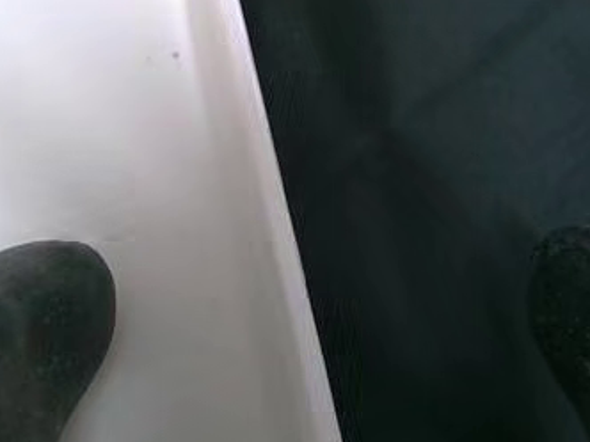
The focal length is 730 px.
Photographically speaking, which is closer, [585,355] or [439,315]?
[585,355]

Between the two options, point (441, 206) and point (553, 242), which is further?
point (441, 206)

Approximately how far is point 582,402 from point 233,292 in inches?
1.90

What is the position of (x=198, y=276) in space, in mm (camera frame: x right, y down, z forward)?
(-15, 8, 108)

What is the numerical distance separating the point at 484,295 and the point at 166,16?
0.07 m

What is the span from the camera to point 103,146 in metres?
0.12

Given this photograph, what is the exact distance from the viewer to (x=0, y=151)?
0.368 ft

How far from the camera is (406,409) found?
0.374 feet

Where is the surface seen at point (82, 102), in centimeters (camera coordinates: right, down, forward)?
(-3.5, -2.0, 11.7)

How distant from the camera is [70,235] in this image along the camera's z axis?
0.357ft

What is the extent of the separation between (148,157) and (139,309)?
0.03 meters

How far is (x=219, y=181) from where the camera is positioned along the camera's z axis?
115 mm

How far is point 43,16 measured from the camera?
0.12 m

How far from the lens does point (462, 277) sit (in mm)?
124

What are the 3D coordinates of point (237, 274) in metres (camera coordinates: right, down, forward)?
(-0.009, 0.008, 0.108)

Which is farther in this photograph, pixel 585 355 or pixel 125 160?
pixel 125 160

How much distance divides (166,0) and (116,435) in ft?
0.24

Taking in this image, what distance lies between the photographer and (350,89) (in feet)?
0.46

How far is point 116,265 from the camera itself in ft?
0.35

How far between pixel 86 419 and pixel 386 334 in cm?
4.9
